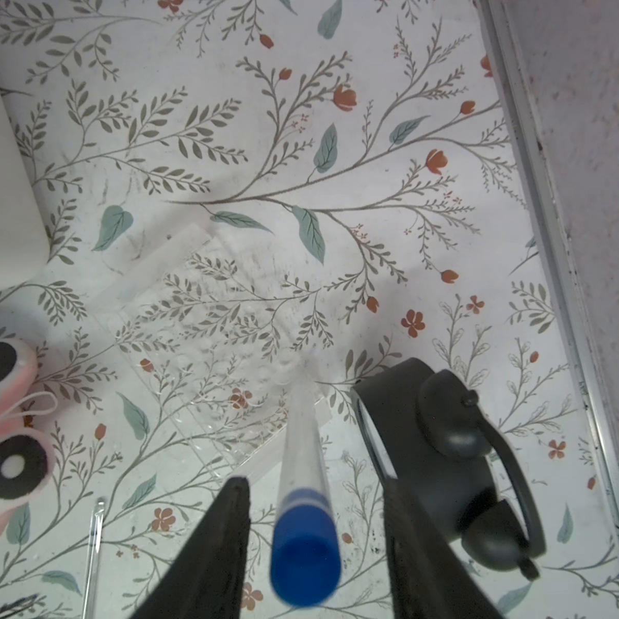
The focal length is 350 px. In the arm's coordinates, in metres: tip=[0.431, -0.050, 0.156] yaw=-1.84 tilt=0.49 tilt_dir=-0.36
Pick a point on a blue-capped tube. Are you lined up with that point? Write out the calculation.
Blue-capped tube: pixel (305, 572)
Going straight down, the gripper lands at: (313, 499)
Error right in the image ≈ -0.004 m
Error up in the image ≈ -0.002 m
Image right, in the arm's axes = (cos(yaw), sin(yaw)) = (cos(-1.84), sin(-1.84)) = (-0.266, -0.964)
Image up, in the arm's axes = (-sin(yaw), cos(yaw)) = (0.964, -0.266)
Move = error right × image right + error up × image up = -0.004 × (-0.266, -0.964) + (-0.002) × (0.964, -0.266) = (-0.001, 0.004) m
Goal = tip + move = (0.431, -0.050) + (-0.001, 0.004) = (0.430, -0.046) m
Distance to move = √((-0.001)² + 0.004²) = 0.004 m
Lined up (within 0.02 m)? 0.004 < 0.02, so yes
